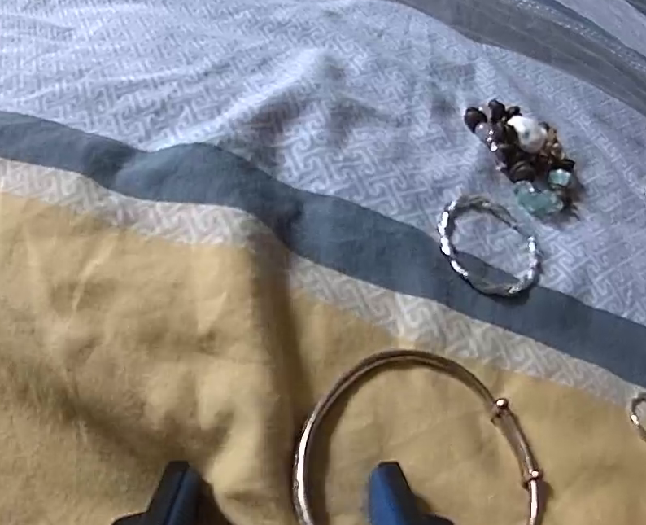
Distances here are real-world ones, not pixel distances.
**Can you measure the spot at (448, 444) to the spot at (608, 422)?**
2.3 inches

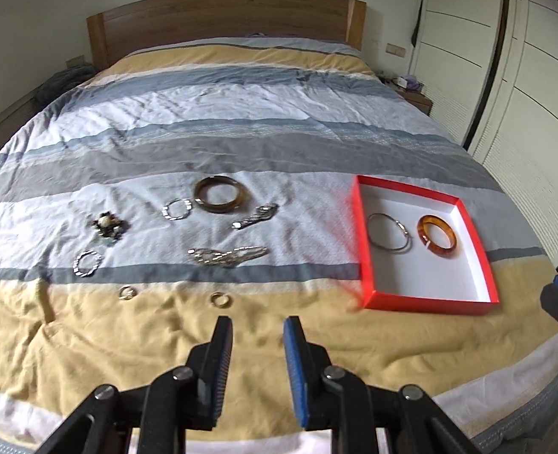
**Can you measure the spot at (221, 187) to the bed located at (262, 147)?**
5.7 inches

